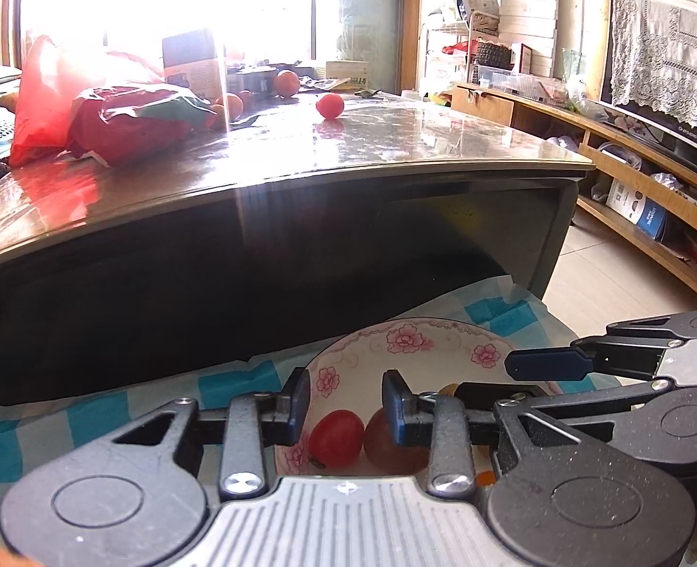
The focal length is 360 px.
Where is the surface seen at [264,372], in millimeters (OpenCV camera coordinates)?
(-57, 60, 230)

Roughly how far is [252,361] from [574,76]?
1.55 metres

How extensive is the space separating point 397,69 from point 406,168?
8.966 ft

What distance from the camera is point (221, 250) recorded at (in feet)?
0.61

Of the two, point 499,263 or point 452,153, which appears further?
point 499,263

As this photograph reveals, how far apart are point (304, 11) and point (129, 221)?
8.286 ft

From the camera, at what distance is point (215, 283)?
199mm

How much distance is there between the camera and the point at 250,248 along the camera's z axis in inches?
7.66

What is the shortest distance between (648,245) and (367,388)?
41.72 inches

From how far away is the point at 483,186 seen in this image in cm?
23.4

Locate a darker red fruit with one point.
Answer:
(388, 445)

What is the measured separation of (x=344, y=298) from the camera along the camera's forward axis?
0.825 ft

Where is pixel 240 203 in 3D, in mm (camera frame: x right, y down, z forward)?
(-55, -41, 173)

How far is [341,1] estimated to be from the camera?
1.95 meters

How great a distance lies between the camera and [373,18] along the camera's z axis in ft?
6.98

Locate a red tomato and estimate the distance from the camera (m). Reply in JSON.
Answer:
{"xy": [336, 438], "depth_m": 0.182}

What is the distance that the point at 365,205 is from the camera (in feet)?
0.68

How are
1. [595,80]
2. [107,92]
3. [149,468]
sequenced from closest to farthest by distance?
[149,468], [107,92], [595,80]

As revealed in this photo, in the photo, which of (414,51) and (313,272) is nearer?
(313,272)
